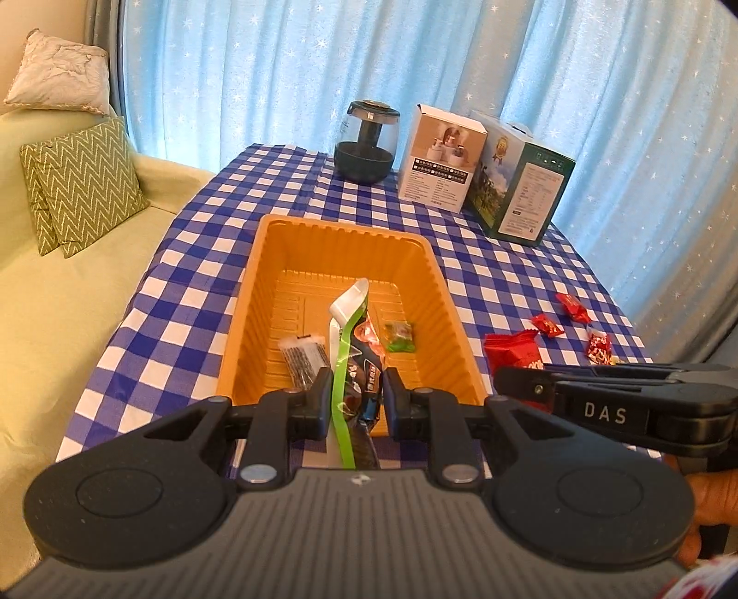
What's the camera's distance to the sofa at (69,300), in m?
~0.681 metres
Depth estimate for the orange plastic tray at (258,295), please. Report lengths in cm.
~32.8 centimetres
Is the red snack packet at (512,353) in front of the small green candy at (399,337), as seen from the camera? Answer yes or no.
yes
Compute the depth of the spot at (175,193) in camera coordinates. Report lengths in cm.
~103.4 centimetres
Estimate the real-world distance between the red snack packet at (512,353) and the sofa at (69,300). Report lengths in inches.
~39.3 inches
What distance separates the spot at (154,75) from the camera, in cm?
~92.5 centimetres
